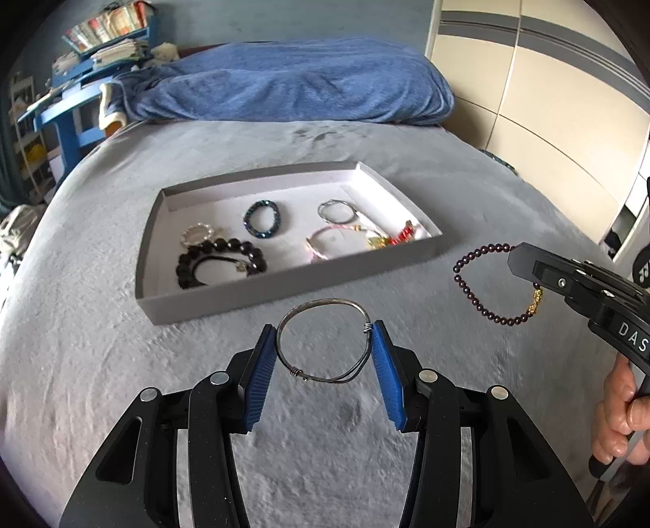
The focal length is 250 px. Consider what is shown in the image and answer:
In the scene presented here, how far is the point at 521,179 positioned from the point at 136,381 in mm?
954

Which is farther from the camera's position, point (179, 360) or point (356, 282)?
point (356, 282)

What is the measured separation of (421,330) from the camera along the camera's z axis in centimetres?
20.1

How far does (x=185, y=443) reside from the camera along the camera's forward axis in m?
0.116

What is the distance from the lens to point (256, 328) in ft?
0.615

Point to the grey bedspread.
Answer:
[101,365]

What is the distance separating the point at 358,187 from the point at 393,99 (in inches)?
25.75

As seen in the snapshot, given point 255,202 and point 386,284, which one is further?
point 255,202

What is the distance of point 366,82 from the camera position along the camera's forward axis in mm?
746

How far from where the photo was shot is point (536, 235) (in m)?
0.362

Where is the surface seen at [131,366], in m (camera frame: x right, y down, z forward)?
(-0.153, 0.078, 0.143)

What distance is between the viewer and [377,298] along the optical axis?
222 millimetres

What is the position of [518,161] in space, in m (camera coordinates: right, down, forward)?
(1.079, -0.597, 0.987)

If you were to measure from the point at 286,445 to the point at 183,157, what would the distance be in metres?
0.519

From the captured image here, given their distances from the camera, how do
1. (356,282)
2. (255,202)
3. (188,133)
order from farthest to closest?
1. (188,133)
2. (255,202)
3. (356,282)

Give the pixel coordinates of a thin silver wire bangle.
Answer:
[323,340]

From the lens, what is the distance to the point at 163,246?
0.772 feet

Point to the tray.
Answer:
(283, 291)

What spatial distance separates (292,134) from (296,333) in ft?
1.712

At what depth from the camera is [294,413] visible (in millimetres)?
145
